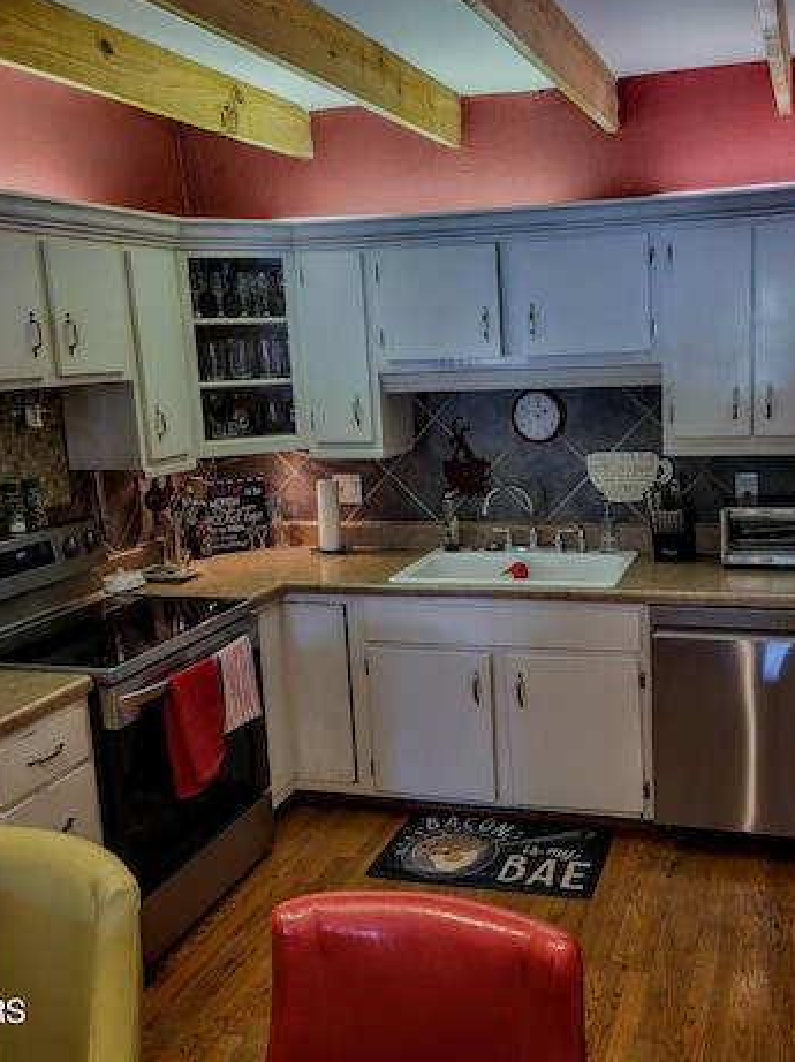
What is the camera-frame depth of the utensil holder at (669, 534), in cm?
340.0
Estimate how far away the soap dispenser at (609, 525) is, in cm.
359.0
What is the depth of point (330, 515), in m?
3.742
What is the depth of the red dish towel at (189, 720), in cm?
273.6
